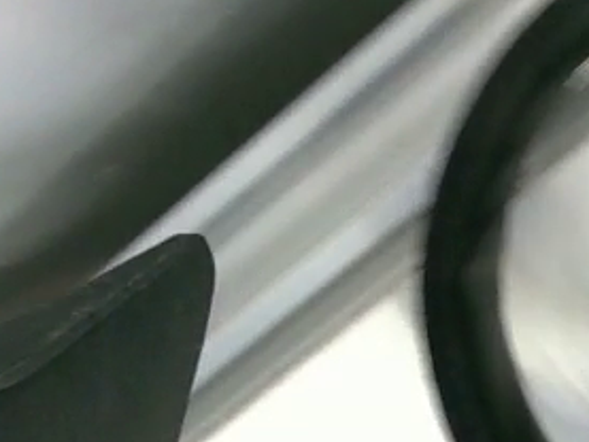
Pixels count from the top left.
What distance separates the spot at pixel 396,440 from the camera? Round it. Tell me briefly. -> Depth: 23 centimetres.
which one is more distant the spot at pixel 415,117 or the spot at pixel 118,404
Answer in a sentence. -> The spot at pixel 415,117 is further away.
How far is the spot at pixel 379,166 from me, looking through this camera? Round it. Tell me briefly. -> 23 centimetres or so.
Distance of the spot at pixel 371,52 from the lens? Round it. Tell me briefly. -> Somewhere near 22 centimetres.
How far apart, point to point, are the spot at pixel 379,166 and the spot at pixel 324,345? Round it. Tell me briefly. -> Just about 5 centimetres.
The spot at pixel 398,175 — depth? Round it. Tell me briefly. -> Roughly 22 centimetres from the viewpoint.
